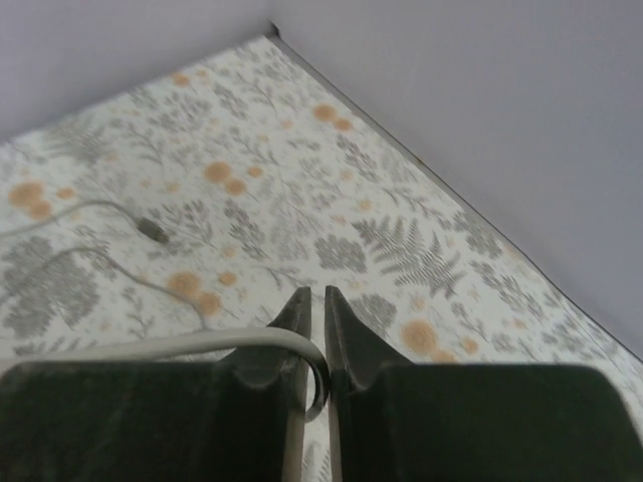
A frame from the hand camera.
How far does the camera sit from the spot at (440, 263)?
roughly 19.9 in
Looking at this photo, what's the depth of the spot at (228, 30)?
roughly 28.9 in
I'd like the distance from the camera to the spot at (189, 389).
roughly 1.5 in
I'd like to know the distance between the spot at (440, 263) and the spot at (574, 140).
roughly 7.9 in
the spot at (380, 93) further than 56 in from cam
no
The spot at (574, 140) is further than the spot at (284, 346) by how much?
roughly 12.4 in
